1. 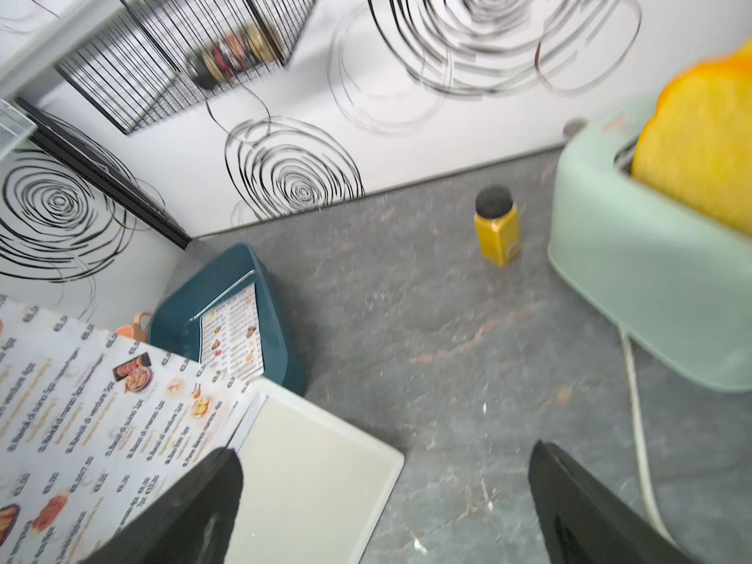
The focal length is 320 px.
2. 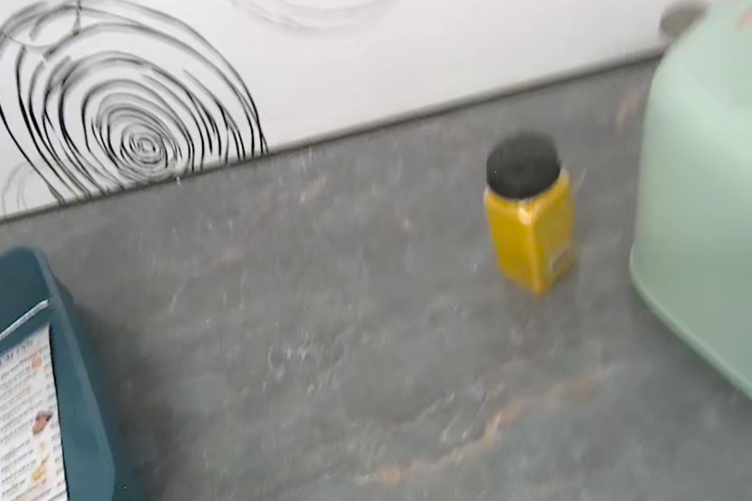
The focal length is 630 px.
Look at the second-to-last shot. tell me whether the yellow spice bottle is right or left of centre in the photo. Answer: Right
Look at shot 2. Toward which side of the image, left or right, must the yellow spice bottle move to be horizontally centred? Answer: Left
